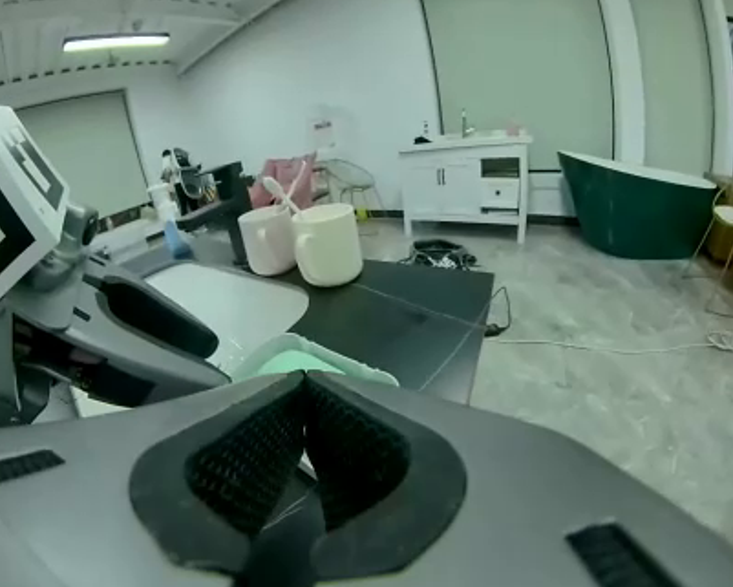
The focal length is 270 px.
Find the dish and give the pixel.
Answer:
[313, 364]

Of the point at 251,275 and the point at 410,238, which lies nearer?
the point at 251,275

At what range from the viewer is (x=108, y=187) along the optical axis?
289.4 centimetres

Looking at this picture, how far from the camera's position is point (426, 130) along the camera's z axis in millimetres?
2269

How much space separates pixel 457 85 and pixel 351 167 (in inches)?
53.89

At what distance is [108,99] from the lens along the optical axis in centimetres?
237.9

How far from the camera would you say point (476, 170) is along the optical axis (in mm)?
1943

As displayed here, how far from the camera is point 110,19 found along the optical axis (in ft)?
3.854

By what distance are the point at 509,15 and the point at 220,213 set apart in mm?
2878

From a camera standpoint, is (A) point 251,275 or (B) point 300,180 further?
(B) point 300,180

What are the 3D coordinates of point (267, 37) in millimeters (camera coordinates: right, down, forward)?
(-1073, -3073, 2297)

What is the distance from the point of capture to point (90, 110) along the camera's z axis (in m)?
2.225

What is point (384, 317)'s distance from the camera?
0.300 meters

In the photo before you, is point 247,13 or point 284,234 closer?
point 284,234

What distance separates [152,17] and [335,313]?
3.561 meters

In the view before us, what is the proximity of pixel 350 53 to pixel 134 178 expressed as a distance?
385.6cm

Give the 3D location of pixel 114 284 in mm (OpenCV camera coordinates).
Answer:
(-150, 1, 126)

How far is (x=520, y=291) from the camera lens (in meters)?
1.599
